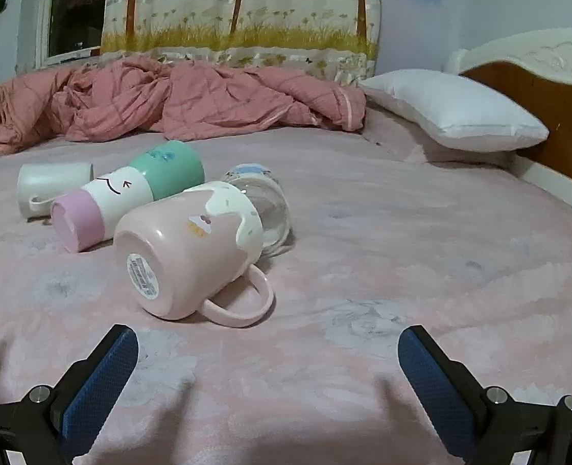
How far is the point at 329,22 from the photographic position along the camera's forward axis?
3.447 ft

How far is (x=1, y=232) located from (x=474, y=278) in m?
0.59

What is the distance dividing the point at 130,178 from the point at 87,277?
0.440 ft

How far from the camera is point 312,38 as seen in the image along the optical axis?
1092mm

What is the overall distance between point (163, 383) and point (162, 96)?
1.03 m

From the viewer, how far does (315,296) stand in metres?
0.25

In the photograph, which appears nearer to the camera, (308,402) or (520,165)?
(308,402)

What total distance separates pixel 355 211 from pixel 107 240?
0.32m

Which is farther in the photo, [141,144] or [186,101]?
[186,101]

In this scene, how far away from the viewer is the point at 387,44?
118.2 centimetres

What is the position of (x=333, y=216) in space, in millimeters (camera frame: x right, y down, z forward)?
(62, -20, 409)

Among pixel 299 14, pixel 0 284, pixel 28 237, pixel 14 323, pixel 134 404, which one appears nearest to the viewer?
pixel 134 404

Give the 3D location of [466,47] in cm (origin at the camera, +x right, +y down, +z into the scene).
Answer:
(88.1, -88.4, 112.9)

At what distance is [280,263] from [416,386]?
20.9cm

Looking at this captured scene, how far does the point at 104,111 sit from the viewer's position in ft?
2.81

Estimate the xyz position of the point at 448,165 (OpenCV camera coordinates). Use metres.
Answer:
(0.445, -0.183, 0.763)

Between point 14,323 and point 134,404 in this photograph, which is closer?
point 134,404

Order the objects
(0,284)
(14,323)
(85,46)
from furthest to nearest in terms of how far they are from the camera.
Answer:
(85,46)
(0,284)
(14,323)

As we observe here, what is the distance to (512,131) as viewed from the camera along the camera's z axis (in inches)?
26.35

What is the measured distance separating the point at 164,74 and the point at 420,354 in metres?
1.26

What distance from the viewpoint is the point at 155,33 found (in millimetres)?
1046

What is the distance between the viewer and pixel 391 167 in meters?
0.69

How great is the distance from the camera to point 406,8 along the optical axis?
3.633 feet
